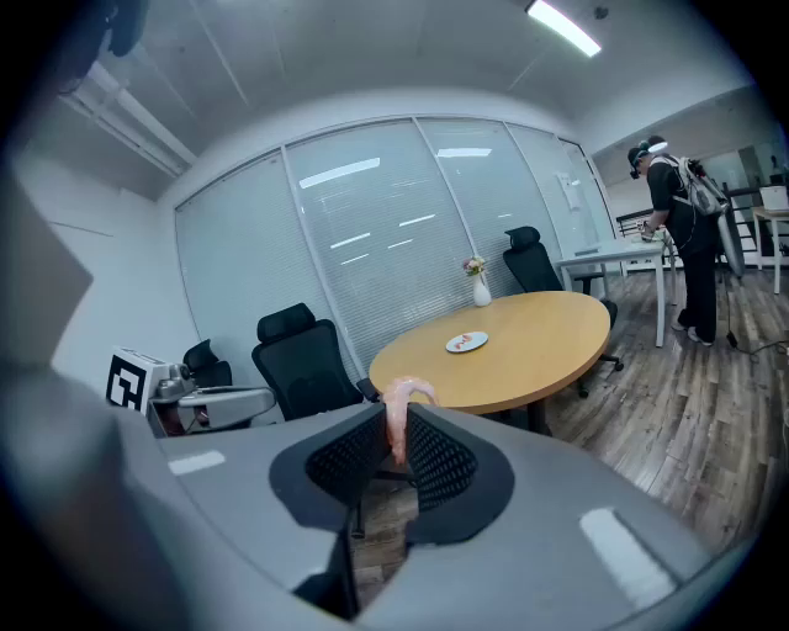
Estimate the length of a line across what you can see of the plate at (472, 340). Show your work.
Actual span ≈ 15.5 cm
Opposite edges: (446, 348), (487, 335)
Apparent span = √((487 - 446)² + (348 - 335)²) = 43 px
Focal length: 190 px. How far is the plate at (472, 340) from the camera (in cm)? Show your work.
Depth = focal length × actual span / apparent span = 190 × 15.5 / 43 = 68.5 cm
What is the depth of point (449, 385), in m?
0.441
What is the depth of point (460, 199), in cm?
128.1
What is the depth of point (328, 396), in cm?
100.1
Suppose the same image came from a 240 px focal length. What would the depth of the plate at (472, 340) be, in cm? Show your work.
Depth = focal length × actual span / apparent span = 240 × 15.5 / 43 = 86.5 cm
